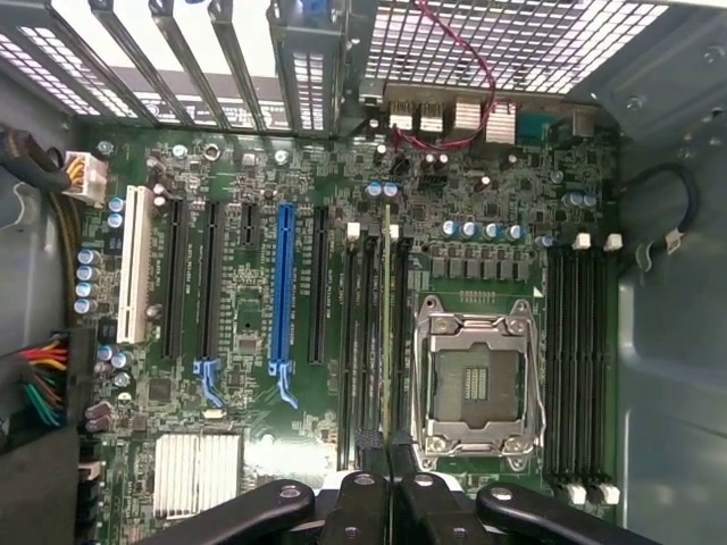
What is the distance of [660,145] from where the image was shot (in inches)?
9.46

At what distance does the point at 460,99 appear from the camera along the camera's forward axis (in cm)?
24.7

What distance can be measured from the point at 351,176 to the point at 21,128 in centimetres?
16.7

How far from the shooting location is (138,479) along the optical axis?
249 millimetres

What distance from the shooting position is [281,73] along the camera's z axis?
19.2 cm

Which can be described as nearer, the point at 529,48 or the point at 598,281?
the point at 529,48

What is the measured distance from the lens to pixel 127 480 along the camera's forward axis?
24.9 cm

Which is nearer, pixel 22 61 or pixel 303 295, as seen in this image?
pixel 22 61

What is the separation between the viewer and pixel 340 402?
26.0 cm

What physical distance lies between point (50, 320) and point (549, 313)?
28.4 cm

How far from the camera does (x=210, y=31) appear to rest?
0.165 meters

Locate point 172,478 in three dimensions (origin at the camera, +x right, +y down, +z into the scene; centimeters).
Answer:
(-10.4, 11.0, 24.3)

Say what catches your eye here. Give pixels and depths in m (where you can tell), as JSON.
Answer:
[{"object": "ram", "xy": [386, 318]}, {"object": "processor socket", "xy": [477, 380], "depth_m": 0.266}]

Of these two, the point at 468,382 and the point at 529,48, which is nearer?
the point at 529,48

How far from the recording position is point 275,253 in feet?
0.862

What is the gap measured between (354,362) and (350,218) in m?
0.085

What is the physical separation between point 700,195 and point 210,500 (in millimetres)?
304

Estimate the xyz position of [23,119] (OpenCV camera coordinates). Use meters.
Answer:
(-0.163, -0.076, 0.213)
